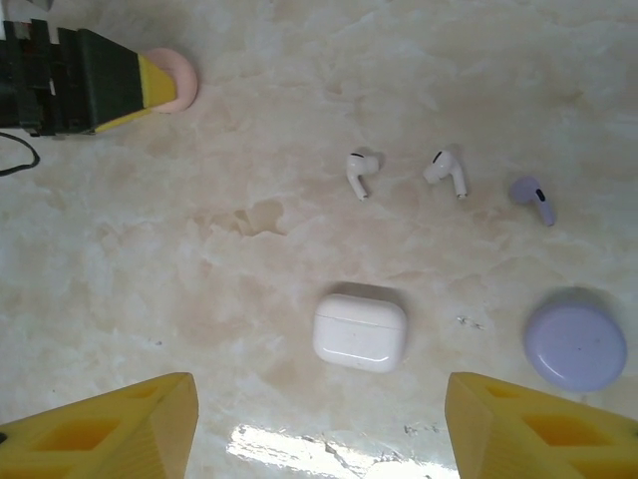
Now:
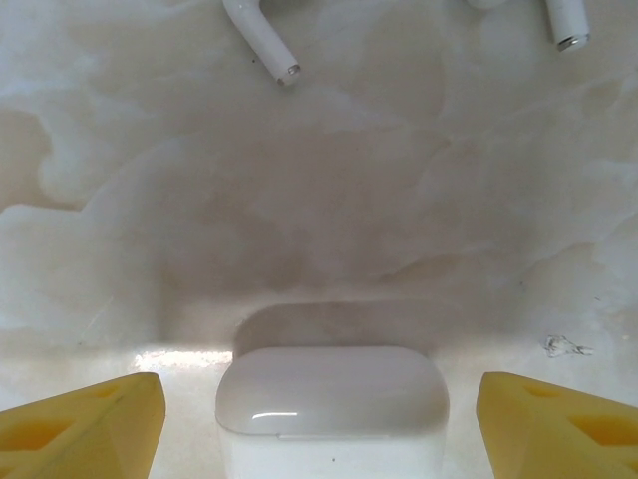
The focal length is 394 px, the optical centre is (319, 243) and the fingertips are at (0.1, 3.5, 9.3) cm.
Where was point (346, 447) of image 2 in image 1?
[360, 328]
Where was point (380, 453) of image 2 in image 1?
[373, 334]
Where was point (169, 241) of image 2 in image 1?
[313, 251]
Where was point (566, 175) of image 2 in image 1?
[467, 244]
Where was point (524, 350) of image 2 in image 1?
[450, 321]
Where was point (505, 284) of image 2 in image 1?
[441, 287]
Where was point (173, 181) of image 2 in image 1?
[319, 229]
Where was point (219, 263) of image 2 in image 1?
[328, 261]
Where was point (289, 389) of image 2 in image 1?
[342, 303]
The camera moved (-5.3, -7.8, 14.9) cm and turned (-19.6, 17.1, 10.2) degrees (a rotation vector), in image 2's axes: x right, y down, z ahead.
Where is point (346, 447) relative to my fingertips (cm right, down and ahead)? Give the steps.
In image 1: (360, 328)
Lens distortion: small
Corrected for the turn = (360, 328) rotated by (19.6, -17.1, -10.2) degrees = (243, 194)
Shift in y = 194 − 447 = -253 px
Pixels from centre = 194 − 243 = -49 px
Depth = (focal length × move down − pixels from centre × move ahead) ÷ shift = (394 × (-7.8) − (-49) × 14.9) ÷ (-253) = (-3073.2 − (-730.1)) ÷ (-253) = -2343.1 ÷ (-253) = 9.3 cm
Right of the camera = (x − centre x) × depth ÷ focal length = (346 − 319) × 9.3 ÷ 394 = 0.6 cm
Down from the camera = (y − centre y) × depth ÷ focal length = (447 − 243) × 9.3 ÷ 394 = 4.8 cm
From the fingertips = (right, down, depth) − fingertips = (0.6, 4.8, 9.3) − (0.1, 3.5, 9.3) = (0.5, 1.3, 0.0) cm
If I closed now, would that point be between the fingertips? maybe
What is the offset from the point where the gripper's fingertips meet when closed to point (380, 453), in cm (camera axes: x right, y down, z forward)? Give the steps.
In image 1: (373, 334)
Lens distortion: small
Corrected for the turn = (373, 334) rotated by (19.6, -17.1, -10.2) degrees = (257, 197)
Shift in y = 197 − 453 = -256 px
Pixels from centre = 197 − 243 = -46 px
Depth = (focal length × move down − pixels from centre × move ahead) ÷ shift = (394 × (-7.8) − (-46) × 14.9) ÷ (-256) = (-3073.2 − (-685.4)) ÷ (-256) = -2387.8 ÷ (-256) = 9.3 cm
Right of the camera = (x − centre x) × depth ÷ focal length = (380 − 319) × 9.3 ÷ 394 = 1.4 cm
Down from the camera = (y − centre y) × depth ÷ focal length = (453 − 243) × 9.3 ÷ 394 = 5.0 cm
From the fingertips = (right, down, depth) − fingertips = (1.4, 5.0, 9.3) − (0.1, 3.5, 9.3) = (1.3, 1.5, 0.0) cm
If I closed now, would that point be between the fingertips? maybe
